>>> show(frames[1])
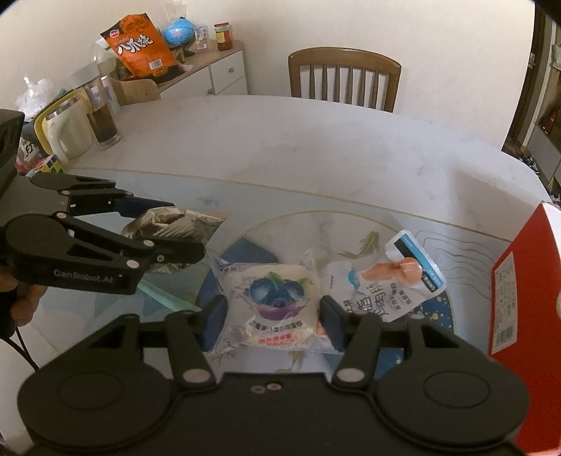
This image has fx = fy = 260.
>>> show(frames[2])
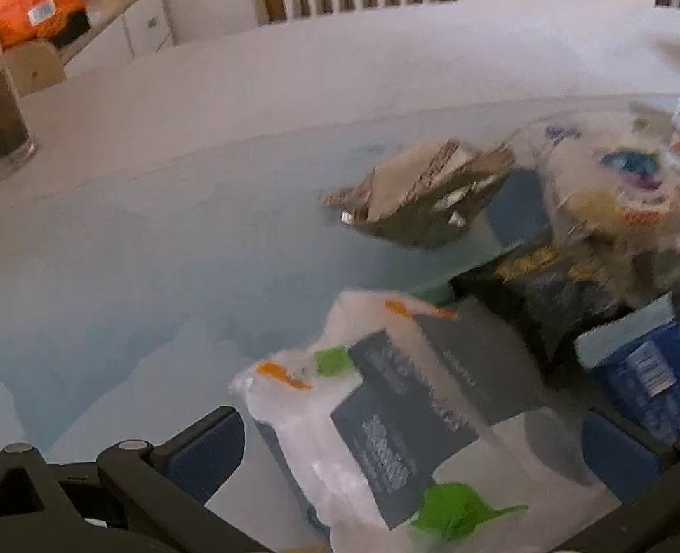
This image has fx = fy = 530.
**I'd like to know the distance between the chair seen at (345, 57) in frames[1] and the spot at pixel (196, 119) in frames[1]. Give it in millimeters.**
About 748 millimetres.

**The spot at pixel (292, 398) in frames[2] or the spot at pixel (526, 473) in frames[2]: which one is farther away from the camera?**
The spot at pixel (292, 398) in frames[2].

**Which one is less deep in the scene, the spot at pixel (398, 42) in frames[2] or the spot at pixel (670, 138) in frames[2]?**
The spot at pixel (670, 138) in frames[2].

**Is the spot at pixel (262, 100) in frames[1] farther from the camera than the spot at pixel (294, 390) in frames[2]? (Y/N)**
Y.

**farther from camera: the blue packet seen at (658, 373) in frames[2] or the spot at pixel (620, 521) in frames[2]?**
The blue packet seen at (658, 373) in frames[2].

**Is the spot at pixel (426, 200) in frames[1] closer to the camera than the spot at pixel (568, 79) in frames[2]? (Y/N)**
Y.

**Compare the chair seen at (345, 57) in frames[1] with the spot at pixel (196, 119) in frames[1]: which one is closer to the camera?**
The spot at pixel (196, 119) in frames[1].

